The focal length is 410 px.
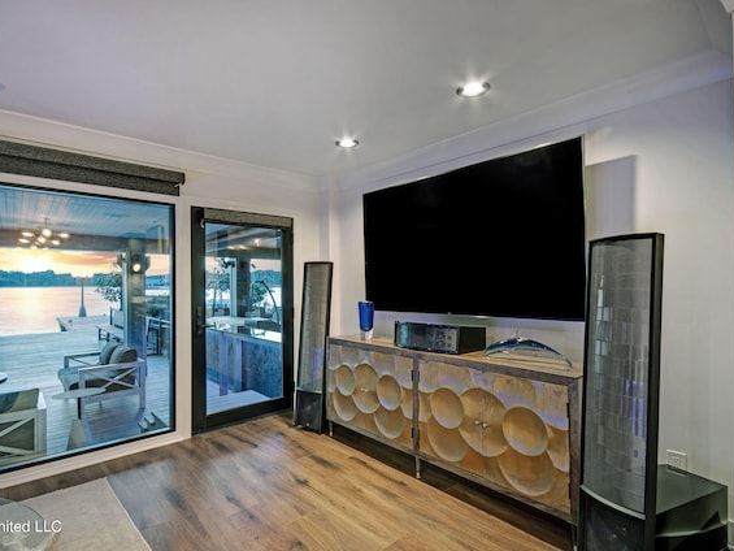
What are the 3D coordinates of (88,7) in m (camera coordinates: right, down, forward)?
(-1.06, -1.02, 1.54)

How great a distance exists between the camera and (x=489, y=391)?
7.62 ft

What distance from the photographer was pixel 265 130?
2.87 meters

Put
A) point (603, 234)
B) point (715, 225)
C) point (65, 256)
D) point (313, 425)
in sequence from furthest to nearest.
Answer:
point (313, 425) > point (65, 256) > point (603, 234) > point (715, 225)

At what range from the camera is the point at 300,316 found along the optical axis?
4020 mm

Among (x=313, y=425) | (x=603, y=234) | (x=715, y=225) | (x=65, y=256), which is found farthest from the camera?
(x=313, y=425)

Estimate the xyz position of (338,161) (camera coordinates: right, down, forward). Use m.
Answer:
(-0.26, -1.02, 3.65)

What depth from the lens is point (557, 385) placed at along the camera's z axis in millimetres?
2050

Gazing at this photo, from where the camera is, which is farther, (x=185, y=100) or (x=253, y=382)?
(x=253, y=382)

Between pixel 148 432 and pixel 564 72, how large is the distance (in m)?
3.81

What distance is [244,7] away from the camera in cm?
156

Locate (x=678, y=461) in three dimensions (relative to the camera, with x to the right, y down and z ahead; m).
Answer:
(1.58, 0.95, 2.07)

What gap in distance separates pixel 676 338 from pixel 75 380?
3906mm

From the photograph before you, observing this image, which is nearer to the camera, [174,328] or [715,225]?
[715,225]

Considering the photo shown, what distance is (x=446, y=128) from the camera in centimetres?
286

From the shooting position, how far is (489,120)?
2.74 meters

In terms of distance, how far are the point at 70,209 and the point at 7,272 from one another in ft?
1.89

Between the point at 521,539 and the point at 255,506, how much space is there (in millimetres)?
1480

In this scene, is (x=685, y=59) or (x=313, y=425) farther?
(x=313, y=425)

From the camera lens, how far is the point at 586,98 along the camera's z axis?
2.38 metres

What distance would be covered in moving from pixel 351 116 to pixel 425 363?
5.53ft

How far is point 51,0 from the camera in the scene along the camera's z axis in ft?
4.92

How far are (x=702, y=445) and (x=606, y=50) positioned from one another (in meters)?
1.96
